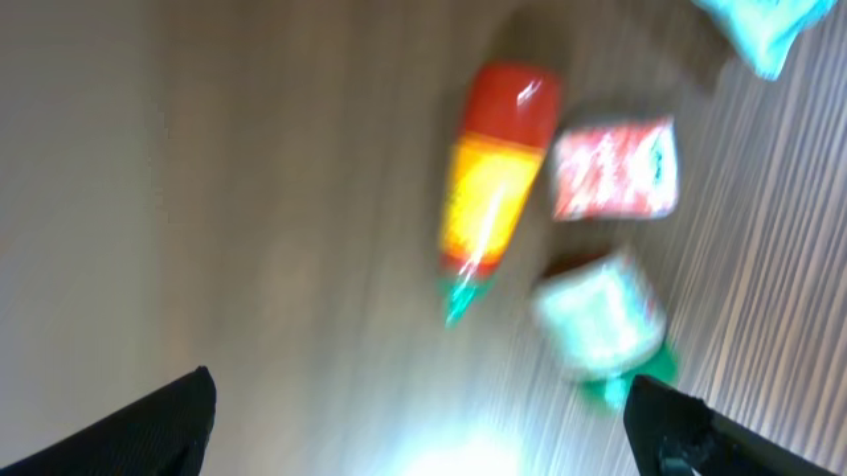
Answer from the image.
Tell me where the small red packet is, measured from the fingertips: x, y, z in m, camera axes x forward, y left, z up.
(0.190, -0.131, 0.070)

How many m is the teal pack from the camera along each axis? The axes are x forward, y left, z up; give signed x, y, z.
(0.237, -0.192, 0.119)

